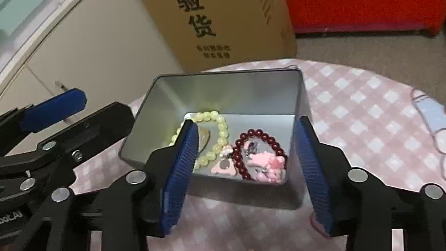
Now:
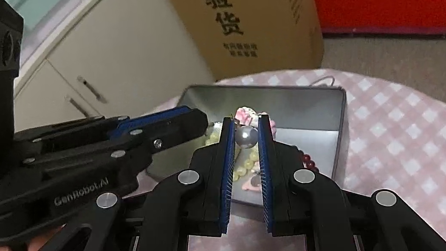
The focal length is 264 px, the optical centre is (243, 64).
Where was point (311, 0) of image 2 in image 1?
[282, 0]
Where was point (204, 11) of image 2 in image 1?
[177, 14]
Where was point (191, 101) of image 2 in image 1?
[161, 90]
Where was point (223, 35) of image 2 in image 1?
[196, 37]
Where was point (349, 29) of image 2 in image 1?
[322, 29]
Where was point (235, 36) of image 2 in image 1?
[207, 38]
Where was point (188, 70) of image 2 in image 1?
[163, 73]
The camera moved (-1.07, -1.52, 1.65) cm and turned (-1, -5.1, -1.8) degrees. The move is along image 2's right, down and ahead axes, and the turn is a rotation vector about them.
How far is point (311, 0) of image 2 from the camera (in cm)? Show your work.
Same point in image 1: (282, 0)
Lens distortion: small
Corrected for the turn = (282, 0) rotated by (1, 5.1, 1.8) degrees = (309, -4)
Disparity in y = -4 - 0 = -4 px, too small to triangulate
Estimated depth ≈ 106.3 cm
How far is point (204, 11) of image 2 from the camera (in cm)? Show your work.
Same point in image 1: (177, 14)
Lens distortion: small
Corrected for the turn = (177, 14) rotated by (1, 5.1, 1.8) degrees = (203, 8)
Disparity in y = 8 - 11 = -3 px, too small to triangulate
Estimated depth ≈ 95.4 cm
